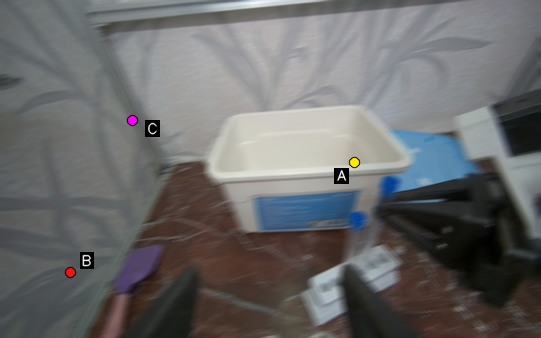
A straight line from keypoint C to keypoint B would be 378 mm long.
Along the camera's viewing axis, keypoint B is 363 mm out.
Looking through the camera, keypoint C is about 561 mm away.
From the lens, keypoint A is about 473 mm away.
